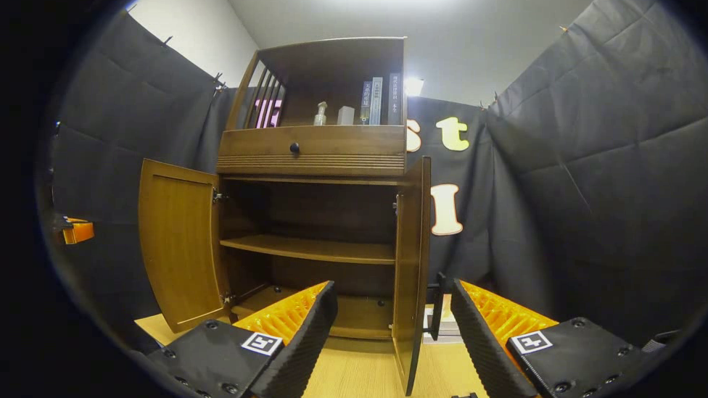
| point (209,134) depth from viewpoint | 117.9 cm |
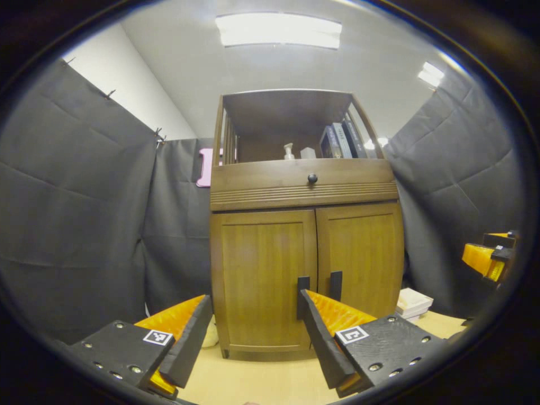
| point (311,334) depth from viewpoint | 8.0 cm |
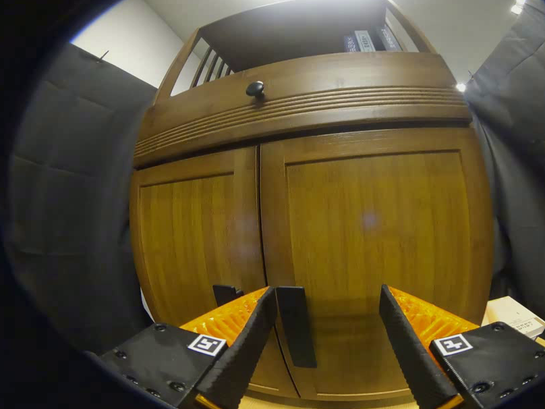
| point (365,185) depth from viewpoint | 21.0 cm |
